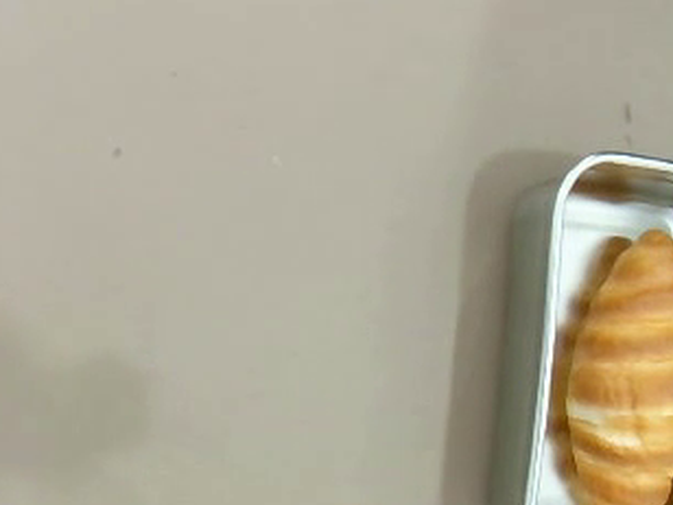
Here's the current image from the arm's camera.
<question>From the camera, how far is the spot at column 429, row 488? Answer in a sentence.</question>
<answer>In camera coordinates, the spot at column 429, row 488 has a depth of 353 mm.</answer>
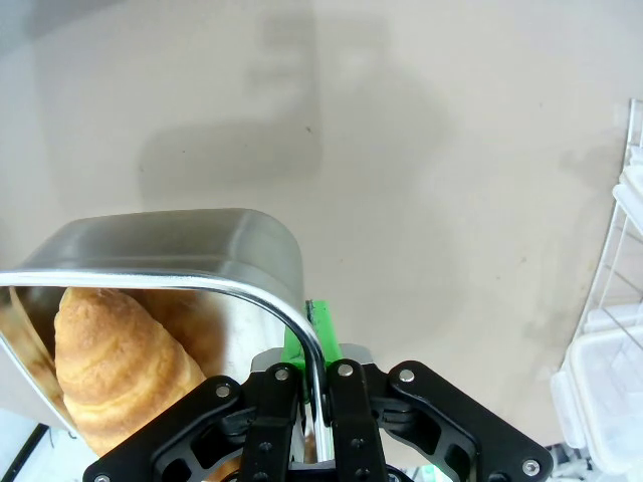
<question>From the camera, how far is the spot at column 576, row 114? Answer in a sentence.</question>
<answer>In camera coordinates, the spot at column 576, row 114 has a depth of 215 mm.</answer>
